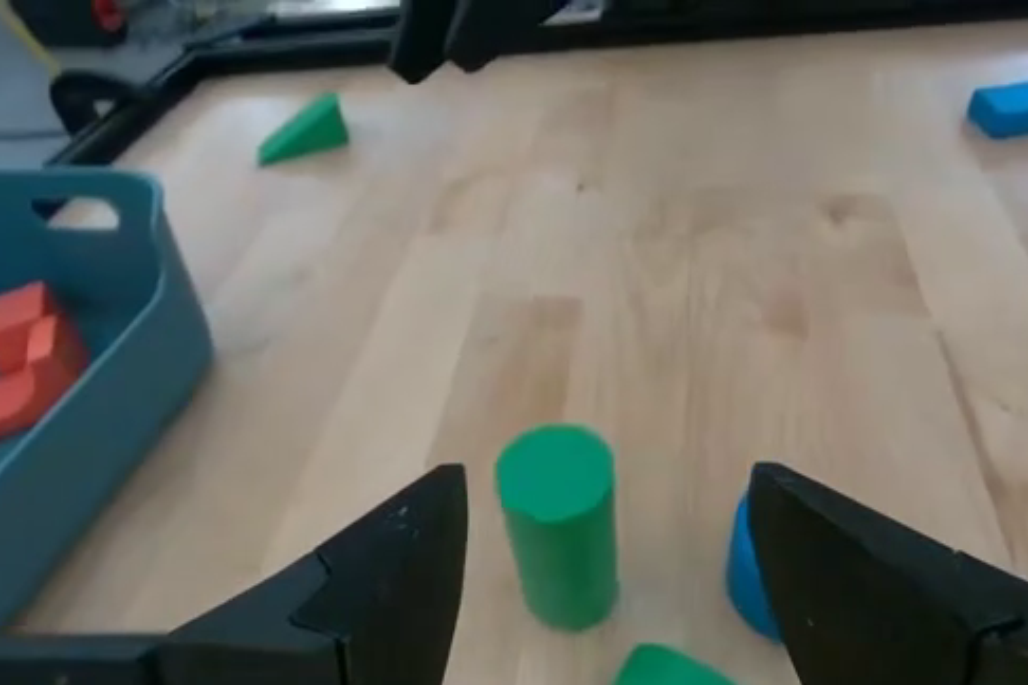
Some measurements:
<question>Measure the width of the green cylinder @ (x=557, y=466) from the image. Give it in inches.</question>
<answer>1.0 inches.</answer>
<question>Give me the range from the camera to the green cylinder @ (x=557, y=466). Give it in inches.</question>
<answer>6.6 inches.</answer>
